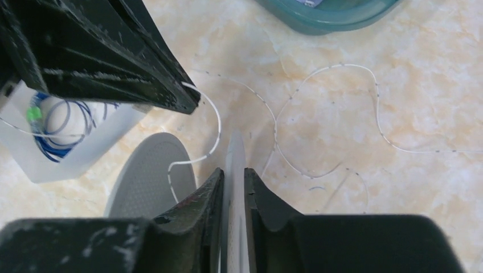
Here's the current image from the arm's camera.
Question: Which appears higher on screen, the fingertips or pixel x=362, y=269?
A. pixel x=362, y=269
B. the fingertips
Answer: B

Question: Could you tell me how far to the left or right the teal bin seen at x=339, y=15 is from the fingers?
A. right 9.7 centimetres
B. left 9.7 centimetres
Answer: A

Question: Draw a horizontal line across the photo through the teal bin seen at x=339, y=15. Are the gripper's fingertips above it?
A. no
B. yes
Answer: A

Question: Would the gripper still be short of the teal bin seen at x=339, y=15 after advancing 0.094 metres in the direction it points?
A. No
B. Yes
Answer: B

